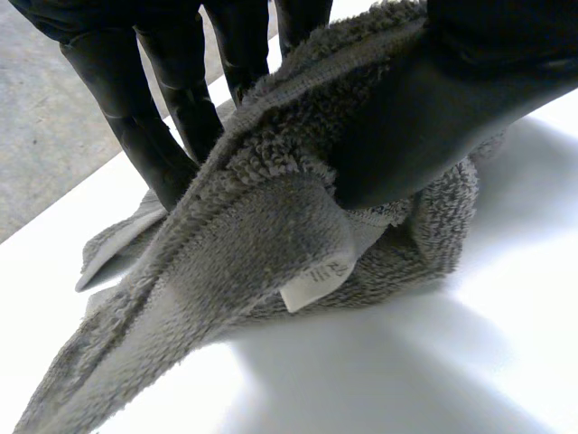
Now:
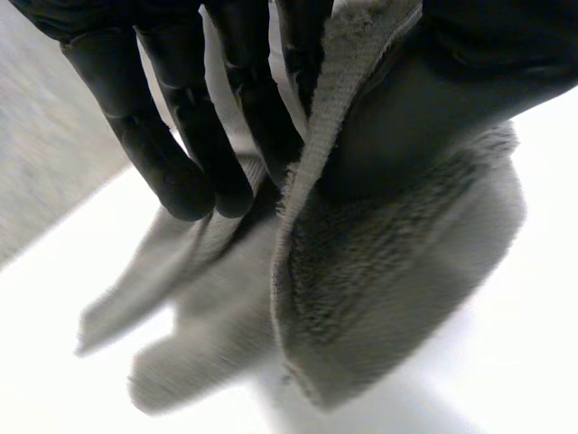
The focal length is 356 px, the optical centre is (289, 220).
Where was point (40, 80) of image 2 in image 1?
[47, 48]
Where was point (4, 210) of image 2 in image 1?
[11, 179]
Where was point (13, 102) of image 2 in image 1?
[20, 69]
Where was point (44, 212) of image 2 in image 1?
[52, 183]
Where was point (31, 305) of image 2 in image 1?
[37, 271]
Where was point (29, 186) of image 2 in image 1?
[36, 156]
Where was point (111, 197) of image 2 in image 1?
[118, 169]
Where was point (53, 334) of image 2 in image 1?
[58, 299]
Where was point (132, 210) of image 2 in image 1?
[138, 181]
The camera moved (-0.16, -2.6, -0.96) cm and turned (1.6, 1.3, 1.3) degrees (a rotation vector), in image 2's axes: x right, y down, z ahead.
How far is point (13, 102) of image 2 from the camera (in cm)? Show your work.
Same point in image 1: (20, 69)
Lens distortion: small
With the camera's turn undone = (20, 69) rotated by (-1.6, -1.3, -1.3) degrees = (7, 84)
Disparity in y = 84 − 102 = -18 px
Pixels from centre = 84 − 220 = -136 px
Depth = (focal length × move down − pixels from centre × move ahead) ÷ disparity = (356 × (-2.6) − (-136) × (-0.96)) ÷ (-18) = (-925.6 − 130.56) ÷ (-18) = -1056.16 ÷ (-18) = 58.7 cm
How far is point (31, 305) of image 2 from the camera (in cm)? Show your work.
Same point in image 1: (37, 271)
Lens distortion: small
With the camera's turn undone = (37, 271) rotated by (-1.6, -1.3, -1.3) degrees = (25, 288)
Disparity in y = 288 − 305 = -17 px
Pixels from centre = 288 − 220 = 68 px
Depth = (focal length × move down − pixels from centre × move ahead) ÷ disparity = (356 × (-2.6) − 68 × (-0.96)) ÷ (-17) = (-925.6 − (-65.28)) ÷ (-17) = -860.32 ÷ (-17) = 50.6 cm
